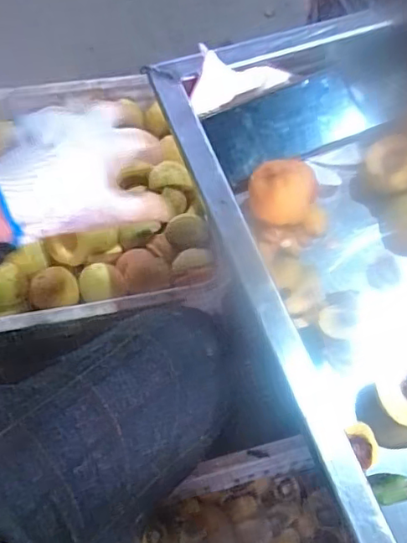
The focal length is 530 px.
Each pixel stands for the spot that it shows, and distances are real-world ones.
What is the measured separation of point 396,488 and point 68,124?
13.91 inches

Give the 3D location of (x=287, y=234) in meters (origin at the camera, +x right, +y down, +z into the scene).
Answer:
(0.080, -0.030, 0.496)

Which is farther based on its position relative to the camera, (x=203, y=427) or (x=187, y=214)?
(x=187, y=214)

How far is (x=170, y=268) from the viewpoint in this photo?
66.3 cm

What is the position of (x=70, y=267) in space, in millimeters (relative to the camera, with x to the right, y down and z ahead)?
(-157, 3, 672)

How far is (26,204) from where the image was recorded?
35.6 centimetres

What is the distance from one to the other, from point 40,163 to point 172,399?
0.644 feet

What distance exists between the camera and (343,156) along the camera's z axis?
21.78 inches

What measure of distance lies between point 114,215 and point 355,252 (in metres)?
0.233

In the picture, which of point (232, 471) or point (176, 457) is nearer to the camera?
point (176, 457)

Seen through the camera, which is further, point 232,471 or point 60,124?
point 232,471

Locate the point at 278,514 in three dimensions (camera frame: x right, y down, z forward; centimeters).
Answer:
(9.0, 29.0, 58.2)

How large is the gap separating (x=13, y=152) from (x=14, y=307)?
0.303 metres

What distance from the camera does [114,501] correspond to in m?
0.409

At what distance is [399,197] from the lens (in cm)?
50.4

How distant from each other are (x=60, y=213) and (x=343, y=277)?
25.5 centimetres

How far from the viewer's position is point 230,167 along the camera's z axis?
540mm

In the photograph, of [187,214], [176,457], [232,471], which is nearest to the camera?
[176,457]

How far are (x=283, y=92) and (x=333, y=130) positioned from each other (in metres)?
0.063

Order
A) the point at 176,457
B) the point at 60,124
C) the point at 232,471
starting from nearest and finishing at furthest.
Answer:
the point at 60,124 < the point at 176,457 < the point at 232,471

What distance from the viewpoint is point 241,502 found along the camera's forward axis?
0.573 m

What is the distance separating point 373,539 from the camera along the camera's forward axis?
31.9 centimetres

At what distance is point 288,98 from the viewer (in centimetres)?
56.9
